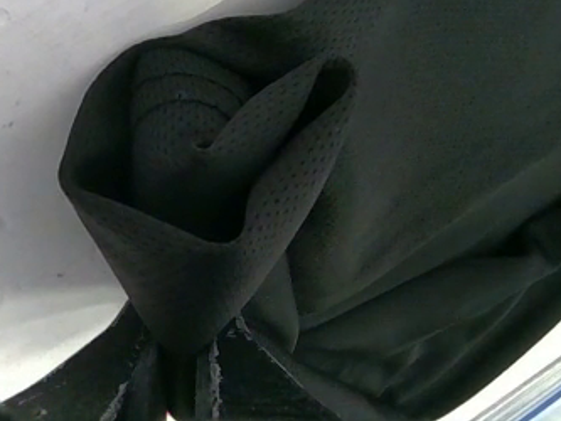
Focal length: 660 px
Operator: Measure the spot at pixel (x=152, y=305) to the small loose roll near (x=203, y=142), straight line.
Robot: roughly 2.8 cm
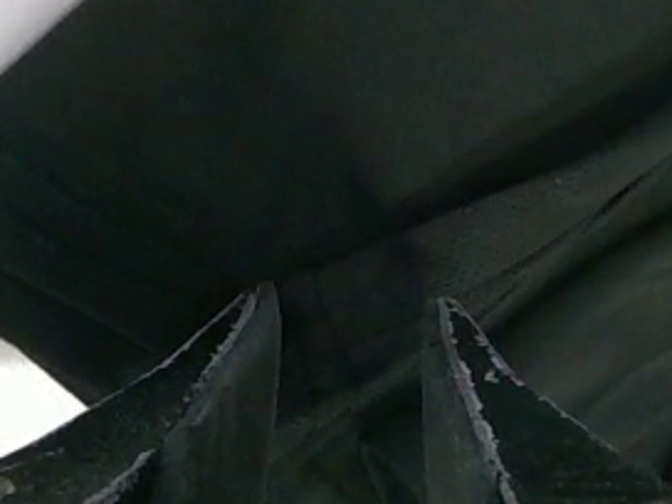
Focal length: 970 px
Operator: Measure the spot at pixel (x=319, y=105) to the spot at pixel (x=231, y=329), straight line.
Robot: roughly 4.1 cm
